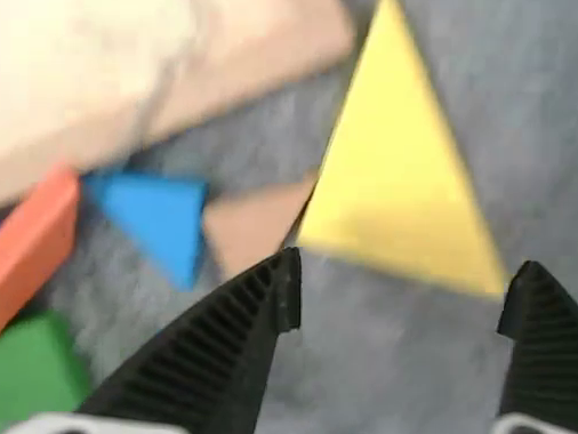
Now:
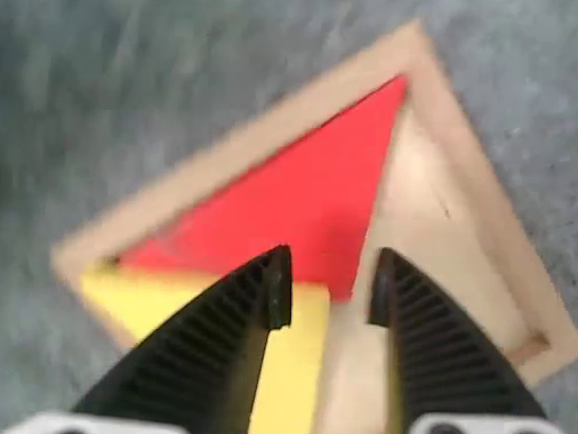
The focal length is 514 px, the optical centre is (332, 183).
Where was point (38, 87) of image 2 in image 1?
out of view
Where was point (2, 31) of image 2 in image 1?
out of view
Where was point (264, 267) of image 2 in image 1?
on the gripper
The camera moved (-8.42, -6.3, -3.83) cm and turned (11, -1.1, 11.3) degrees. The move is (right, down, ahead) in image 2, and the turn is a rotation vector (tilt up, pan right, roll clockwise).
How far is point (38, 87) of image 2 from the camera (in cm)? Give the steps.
Match in image 1: out of view, so can't triangulate
Depth by eye ≈ 14.2 cm
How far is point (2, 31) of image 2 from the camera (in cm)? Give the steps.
Match in image 1: out of view, so can't triangulate
Depth by eye ≈ 13.8 cm
